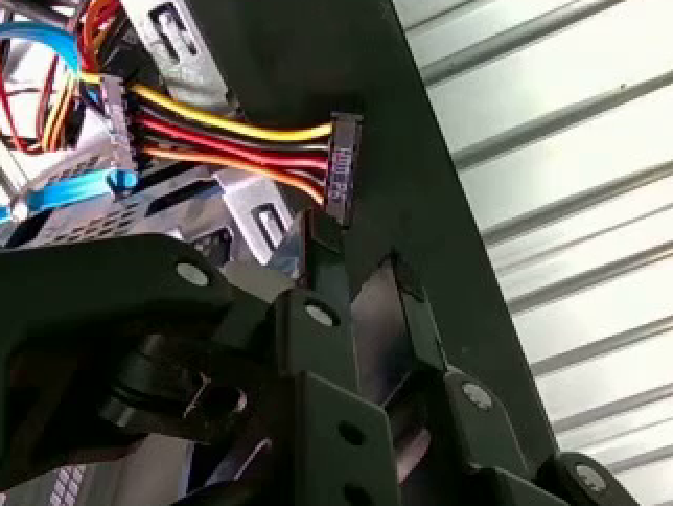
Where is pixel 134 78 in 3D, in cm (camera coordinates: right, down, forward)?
(-4.0, -3.5, 16.6)

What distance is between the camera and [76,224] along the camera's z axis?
0.26 metres

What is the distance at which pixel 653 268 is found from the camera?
396 millimetres

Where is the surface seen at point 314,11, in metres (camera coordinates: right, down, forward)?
(-0.005, -0.046, 0.163)

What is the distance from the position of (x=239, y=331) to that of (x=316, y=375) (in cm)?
1.7

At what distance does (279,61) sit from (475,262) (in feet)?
0.20

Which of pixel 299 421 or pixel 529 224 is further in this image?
pixel 529 224

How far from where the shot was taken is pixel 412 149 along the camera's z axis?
17.7 cm

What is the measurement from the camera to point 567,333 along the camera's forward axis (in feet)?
1.34

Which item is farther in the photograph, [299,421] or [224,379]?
[224,379]

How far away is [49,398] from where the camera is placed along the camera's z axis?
0.10 metres

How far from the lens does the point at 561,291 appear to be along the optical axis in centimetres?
39.9

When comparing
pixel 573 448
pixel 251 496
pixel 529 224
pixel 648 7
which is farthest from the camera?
pixel 573 448

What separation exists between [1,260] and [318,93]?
9.1 centimetres

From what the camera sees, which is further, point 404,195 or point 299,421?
point 404,195

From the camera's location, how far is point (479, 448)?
11.0cm

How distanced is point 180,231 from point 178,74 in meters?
0.06

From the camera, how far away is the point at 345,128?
0.521 feet

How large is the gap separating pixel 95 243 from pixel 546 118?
28.6cm

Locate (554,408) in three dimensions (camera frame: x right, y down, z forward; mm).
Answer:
(112, 81, 430)

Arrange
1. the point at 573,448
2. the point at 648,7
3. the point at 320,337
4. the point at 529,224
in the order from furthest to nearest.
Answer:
the point at 573,448 > the point at 529,224 > the point at 648,7 > the point at 320,337

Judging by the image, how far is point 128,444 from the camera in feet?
0.38

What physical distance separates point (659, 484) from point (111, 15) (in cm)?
38.8
